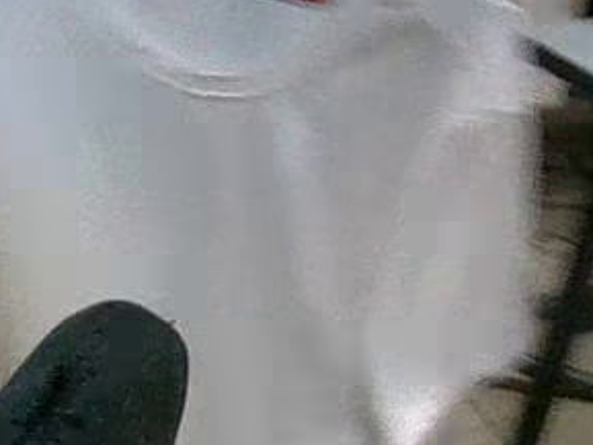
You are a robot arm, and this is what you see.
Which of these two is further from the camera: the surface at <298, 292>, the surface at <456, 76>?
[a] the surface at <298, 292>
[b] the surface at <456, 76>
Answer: [a]
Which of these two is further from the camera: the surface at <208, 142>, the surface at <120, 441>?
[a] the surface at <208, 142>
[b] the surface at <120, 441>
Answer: [a]
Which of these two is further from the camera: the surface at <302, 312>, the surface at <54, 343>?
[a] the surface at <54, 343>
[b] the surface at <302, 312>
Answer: [b]
